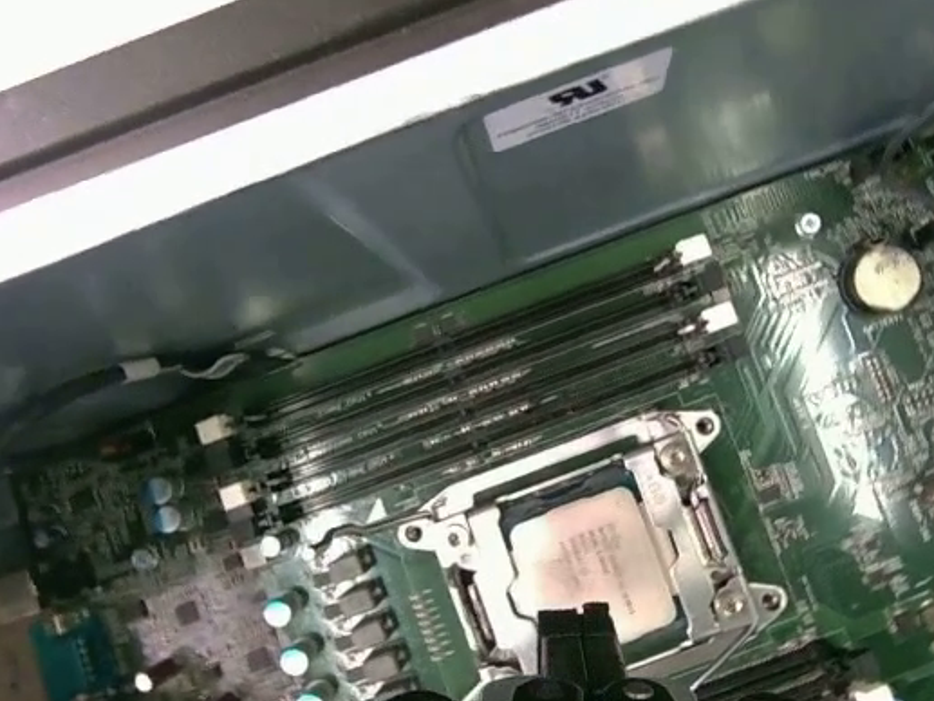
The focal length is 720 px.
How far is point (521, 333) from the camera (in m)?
0.22
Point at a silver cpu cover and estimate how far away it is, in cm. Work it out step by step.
Location: (607, 515)
Edge pixels: (464, 619), (723, 522)
Apparent size = sqrt((723 - 464)**2 + (619 - 522)**2) = 277 px
True size ~ 8.2 cm
Depth = focal length * true size / apparent size = 720 * 8.2 / 277 = 21.3 cm
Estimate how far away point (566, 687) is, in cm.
11.0
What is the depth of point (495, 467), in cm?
21.8
